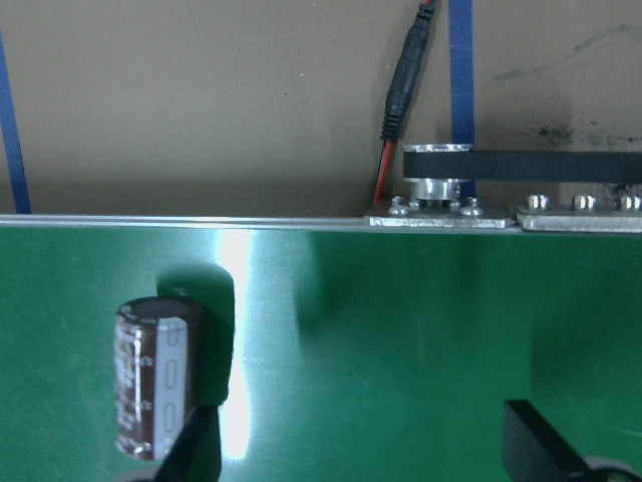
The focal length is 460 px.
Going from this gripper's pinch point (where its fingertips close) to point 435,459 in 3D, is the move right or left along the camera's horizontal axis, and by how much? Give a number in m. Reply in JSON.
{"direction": "right", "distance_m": 0.030}

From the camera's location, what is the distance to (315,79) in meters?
0.219

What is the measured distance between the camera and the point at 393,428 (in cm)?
17.5

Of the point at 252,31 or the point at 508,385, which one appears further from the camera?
the point at 252,31

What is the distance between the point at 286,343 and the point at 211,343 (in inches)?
1.19

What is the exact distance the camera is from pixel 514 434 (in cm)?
13.6

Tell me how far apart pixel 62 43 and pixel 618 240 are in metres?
0.268

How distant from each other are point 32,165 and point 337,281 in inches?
7.77

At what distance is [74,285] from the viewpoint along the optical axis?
18.7 centimetres

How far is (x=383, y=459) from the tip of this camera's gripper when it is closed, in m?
0.034

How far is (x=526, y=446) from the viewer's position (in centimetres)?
12.8

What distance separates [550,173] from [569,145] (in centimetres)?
6.0

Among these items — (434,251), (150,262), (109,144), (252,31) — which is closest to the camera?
(434,251)

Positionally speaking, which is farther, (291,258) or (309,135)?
(309,135)

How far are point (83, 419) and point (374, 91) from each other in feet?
0.635

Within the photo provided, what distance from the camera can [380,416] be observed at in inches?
6.91

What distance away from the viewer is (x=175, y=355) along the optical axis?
6.51 inches

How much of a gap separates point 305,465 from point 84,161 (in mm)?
191

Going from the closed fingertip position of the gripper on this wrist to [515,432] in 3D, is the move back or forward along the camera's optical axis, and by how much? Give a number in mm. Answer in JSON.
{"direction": "back", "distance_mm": 24}

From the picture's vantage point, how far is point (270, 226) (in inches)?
6.53

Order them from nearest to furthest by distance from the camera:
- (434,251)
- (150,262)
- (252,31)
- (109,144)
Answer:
1. (434,251)
2. (150,262)
3. (252,31)
4. (109,144)

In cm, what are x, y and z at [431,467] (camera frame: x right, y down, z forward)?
(4.0, 8.7, 17.5)

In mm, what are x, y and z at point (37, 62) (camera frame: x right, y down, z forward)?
(-154, -93, 244)

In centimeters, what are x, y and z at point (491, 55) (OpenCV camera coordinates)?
(7.2, -8.0, 20.4)

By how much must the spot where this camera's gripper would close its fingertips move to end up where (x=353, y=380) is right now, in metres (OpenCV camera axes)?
(-0.001, -0.007, 0.015)

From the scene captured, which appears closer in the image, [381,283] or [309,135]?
[381,283]

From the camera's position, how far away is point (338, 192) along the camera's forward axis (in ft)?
0.744
